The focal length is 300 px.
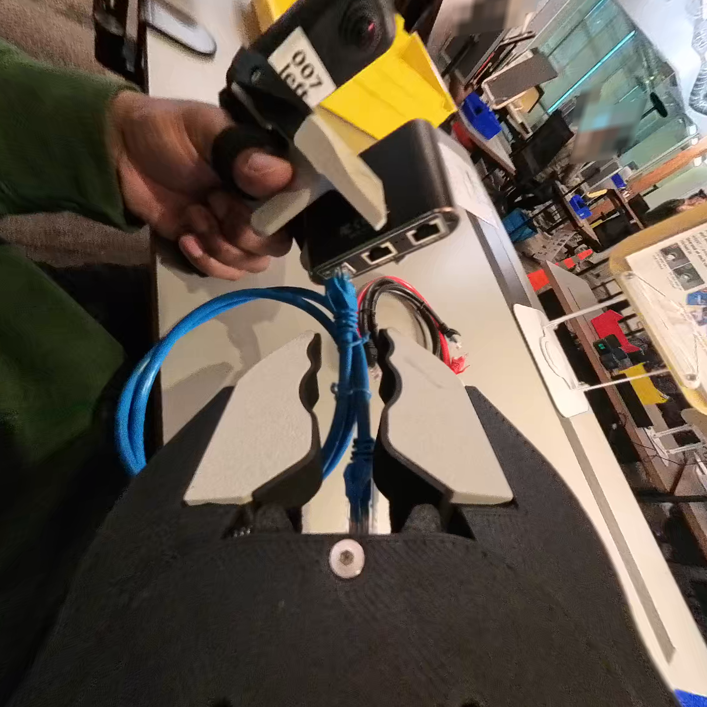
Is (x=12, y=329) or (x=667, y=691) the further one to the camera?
(x=12, y=329)

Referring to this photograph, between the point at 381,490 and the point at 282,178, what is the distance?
136mm

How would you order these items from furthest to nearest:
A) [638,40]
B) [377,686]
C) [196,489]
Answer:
[638,40]
[196,489]
[377,686]

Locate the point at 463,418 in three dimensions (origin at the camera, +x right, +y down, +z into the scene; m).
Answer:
(0.030, 0.018, 0.082)

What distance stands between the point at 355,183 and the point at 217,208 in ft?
0.331

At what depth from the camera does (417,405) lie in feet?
0.285

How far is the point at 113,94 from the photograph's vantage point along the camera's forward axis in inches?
6.65

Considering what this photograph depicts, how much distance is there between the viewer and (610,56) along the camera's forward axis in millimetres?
4898

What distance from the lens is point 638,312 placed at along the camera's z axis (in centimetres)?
52.4

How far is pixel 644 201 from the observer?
4598 mm

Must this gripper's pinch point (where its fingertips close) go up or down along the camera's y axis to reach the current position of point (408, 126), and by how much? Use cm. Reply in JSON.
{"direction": "up", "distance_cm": 9.3}

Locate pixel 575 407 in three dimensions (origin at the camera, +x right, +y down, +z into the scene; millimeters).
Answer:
(418, 102, 558)

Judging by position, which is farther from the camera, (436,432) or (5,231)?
(5,231)

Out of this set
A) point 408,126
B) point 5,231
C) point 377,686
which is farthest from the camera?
point 5,231

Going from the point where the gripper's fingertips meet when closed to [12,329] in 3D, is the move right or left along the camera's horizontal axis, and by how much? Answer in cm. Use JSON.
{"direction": "left", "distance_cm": 24.5}

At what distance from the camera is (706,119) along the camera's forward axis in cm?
469.4

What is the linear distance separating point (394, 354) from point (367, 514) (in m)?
0.065

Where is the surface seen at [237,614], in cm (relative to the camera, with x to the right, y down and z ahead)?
(-1.7, 3.8, 4.4)

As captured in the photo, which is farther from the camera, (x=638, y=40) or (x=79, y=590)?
(x=638, y=40)

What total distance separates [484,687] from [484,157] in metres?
2.927

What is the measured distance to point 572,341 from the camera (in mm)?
1630

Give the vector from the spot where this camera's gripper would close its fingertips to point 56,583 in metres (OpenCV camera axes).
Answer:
(-0.192, 0.158, 0.049)

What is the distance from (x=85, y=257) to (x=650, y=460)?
2.253 meters

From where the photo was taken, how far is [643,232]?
0.535 metres

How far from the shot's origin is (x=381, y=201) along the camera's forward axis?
0.126 meters

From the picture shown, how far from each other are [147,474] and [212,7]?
57.4 cm

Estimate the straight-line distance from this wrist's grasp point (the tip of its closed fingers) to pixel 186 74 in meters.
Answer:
0.355
